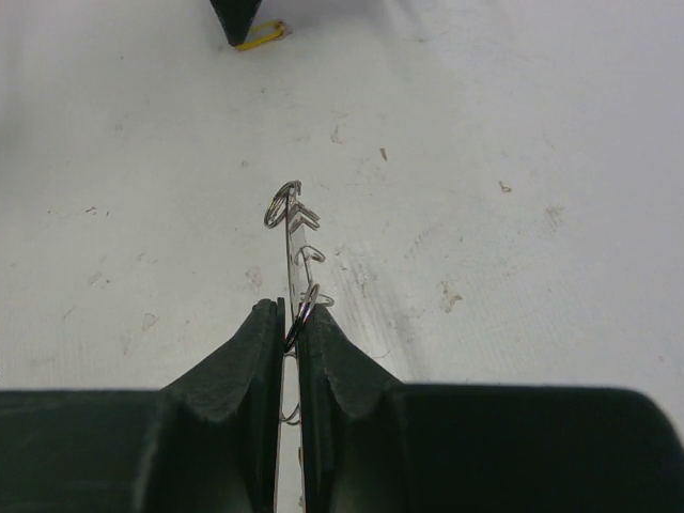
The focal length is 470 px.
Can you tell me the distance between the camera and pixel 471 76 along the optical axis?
1.283 ft

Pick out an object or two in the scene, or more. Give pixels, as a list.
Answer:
- keyring (278, 207)

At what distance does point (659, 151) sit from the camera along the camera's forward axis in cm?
35.4

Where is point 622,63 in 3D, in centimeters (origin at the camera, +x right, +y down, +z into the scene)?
(22.4, -15.5, 38.9)

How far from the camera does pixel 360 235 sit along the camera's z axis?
1.104 ft

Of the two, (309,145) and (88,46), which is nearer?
(309,145)

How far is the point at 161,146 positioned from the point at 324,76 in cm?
15.2

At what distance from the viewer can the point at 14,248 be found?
0.34m

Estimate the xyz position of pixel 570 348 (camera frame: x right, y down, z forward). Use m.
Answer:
(0.140, 0.057, 0.298)

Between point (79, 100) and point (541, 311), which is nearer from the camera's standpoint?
point (541, 311)

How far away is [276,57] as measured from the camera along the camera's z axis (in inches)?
16.25

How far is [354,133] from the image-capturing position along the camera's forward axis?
374 mm

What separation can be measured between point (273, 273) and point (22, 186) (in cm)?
23.8

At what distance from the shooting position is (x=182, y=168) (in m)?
0.37

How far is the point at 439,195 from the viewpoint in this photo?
1.138ft

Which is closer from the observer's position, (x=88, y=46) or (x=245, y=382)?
(x=245, y=382)

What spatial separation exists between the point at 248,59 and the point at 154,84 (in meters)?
0.09

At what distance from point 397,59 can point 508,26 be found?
101mm
